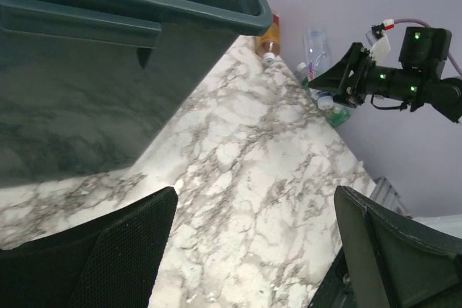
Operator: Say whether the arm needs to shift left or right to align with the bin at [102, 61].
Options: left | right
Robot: left
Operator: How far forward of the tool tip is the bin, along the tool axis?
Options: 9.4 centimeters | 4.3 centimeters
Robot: 9.4 centimeters
